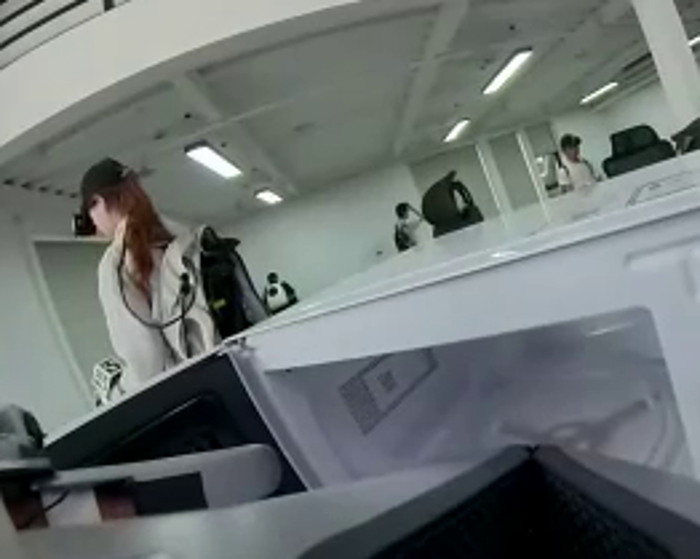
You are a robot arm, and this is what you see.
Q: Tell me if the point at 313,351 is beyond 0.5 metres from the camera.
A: no
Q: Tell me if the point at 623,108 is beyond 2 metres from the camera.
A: yes
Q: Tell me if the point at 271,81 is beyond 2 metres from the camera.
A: yes
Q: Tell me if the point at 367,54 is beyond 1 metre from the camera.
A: yes
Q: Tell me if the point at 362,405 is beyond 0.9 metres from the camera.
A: no
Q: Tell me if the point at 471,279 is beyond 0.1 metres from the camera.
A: yes
